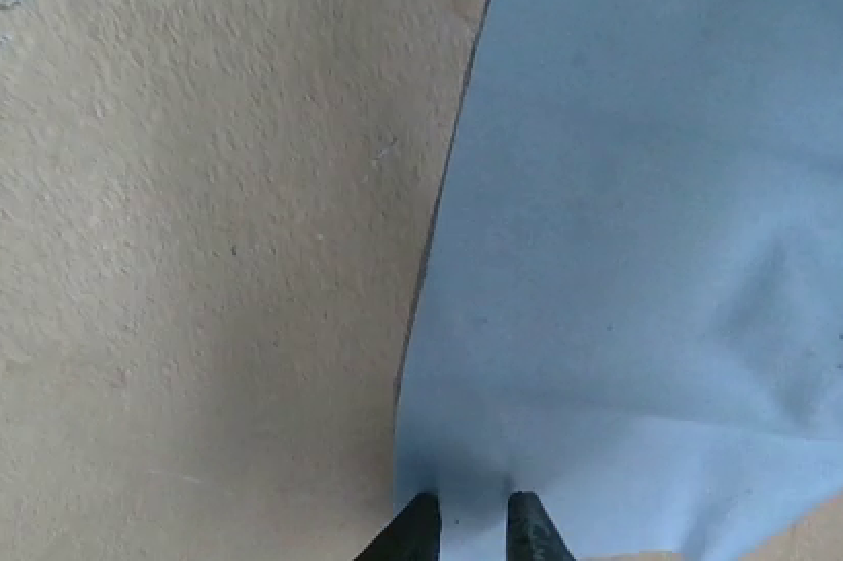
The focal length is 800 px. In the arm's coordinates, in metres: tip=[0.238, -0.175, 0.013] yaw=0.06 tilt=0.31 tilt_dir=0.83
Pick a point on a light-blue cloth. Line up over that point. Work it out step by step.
Light-blue cloth: at (757, 208)
Spot straight below the gripper: (470, 499)
Error right in the picture ≈ 0.047 m
Error up in the picture ≈ 0.055 m
Picture right, in the arm's axes = (cos(yaw), sin(yaw)) = (cos(0.06), sin(0.06)) = (0.998, 0.060)
Picture up, in the arm's axes = (-sin(yaw), cos(yaw)) = (-0.060, 0.998)
Move = error right × picture right + error up × picture up = 0.047 × (0.998, 0.060) + 0.055 × (-0.060, 0.998) = (0.044, 0.058) m
New position = tip + move = (0.238, -0.175) + (0.044, 0.058) = (0.282, -0.117) m
Length of the move = √(0.044² + 0.058²) = 0.073 m
Lined up before the move (within 0.02 m)? 0.073 ≥ 0.02, so no
